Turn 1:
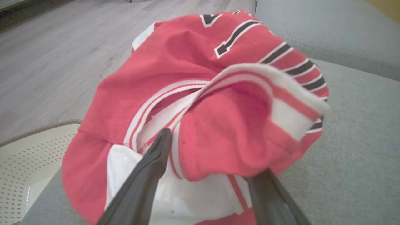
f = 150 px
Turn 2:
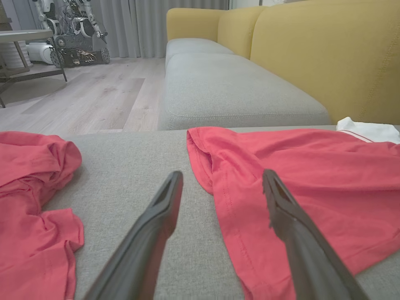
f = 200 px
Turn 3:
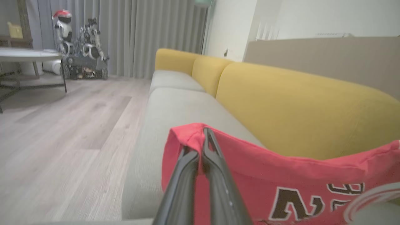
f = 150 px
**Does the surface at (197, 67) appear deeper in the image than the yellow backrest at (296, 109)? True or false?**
true

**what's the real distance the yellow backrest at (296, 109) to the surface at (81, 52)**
3310mm

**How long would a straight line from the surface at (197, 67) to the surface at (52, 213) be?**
2074mm

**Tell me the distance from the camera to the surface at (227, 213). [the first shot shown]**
99mm

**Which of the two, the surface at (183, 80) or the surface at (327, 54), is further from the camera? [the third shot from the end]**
the surface at (327, 54)

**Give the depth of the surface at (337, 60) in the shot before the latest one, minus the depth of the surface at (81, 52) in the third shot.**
-1896mm

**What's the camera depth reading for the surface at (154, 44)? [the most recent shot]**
3141mm

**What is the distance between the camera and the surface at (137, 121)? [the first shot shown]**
130mm

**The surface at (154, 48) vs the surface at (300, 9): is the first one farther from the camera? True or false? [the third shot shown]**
true

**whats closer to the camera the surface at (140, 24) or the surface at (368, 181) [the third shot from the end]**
the surface at (368, 181)

